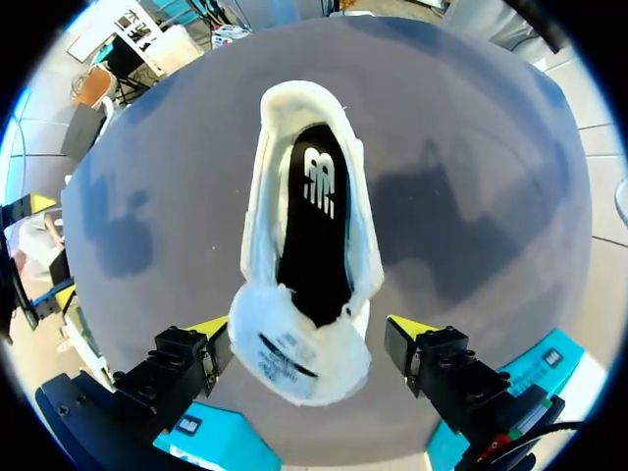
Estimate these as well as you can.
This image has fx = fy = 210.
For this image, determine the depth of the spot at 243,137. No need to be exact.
~8 in
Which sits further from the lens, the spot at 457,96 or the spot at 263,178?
the spot at 457,96
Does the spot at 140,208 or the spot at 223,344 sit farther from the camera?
the spot at 140,208
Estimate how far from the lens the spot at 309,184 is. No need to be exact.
~7 in
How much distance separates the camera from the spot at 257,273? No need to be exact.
~5 in
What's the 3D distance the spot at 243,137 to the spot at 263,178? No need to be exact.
~5 in
